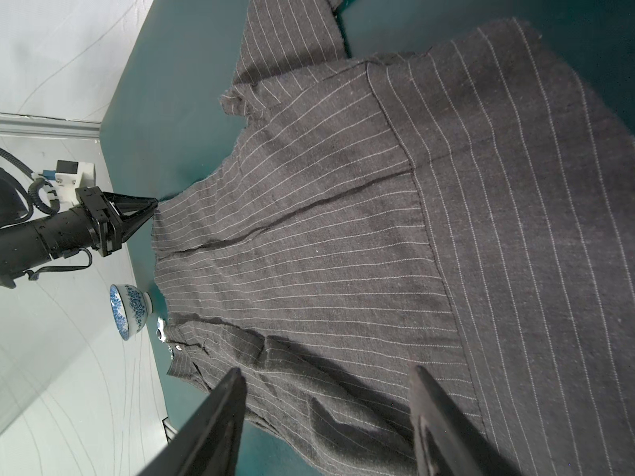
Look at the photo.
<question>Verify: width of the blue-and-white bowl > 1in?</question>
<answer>Yes.</answer>
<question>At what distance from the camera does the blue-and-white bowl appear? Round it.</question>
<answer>23in.</answer>
